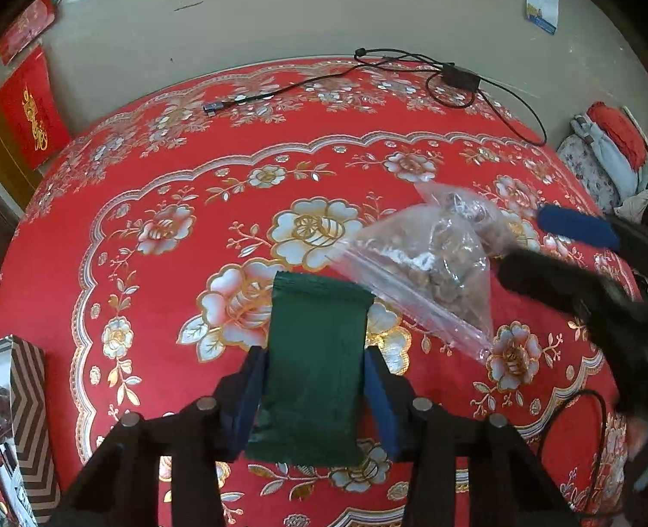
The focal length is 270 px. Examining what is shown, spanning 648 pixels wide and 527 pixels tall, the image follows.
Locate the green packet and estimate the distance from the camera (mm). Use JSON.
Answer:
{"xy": [315, 372], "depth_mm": 112}

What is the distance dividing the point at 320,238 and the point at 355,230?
24 millimetres

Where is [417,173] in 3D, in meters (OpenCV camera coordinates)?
(0.079, -0.076, 0.203)

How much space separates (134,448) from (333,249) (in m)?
0.141

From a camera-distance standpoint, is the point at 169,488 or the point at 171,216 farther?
the point at 171,216

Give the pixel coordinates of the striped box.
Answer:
(20,423)

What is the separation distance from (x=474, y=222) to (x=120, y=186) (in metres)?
0.294

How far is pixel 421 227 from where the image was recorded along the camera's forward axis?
0.127 metres

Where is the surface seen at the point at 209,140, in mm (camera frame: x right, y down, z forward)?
(-111, -123, 223)

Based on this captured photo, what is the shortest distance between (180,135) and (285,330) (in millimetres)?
246

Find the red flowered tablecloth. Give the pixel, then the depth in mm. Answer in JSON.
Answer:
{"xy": [188, 130], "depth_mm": 238}

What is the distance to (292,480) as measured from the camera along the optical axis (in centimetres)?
9.1

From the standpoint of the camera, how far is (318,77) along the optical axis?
31.0 centimetres

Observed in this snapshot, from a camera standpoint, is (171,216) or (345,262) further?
(171,216)

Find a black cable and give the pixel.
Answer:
(407, 66)

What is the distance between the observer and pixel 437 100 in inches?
11.69

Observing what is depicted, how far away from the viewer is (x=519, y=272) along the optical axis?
0.078 m

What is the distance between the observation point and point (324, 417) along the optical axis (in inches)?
4.01

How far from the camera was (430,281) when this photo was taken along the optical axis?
0.118 m

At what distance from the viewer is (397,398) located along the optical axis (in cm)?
8.0

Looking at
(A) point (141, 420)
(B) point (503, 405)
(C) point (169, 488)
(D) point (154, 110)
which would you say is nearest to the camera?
(A) point (141, 420)
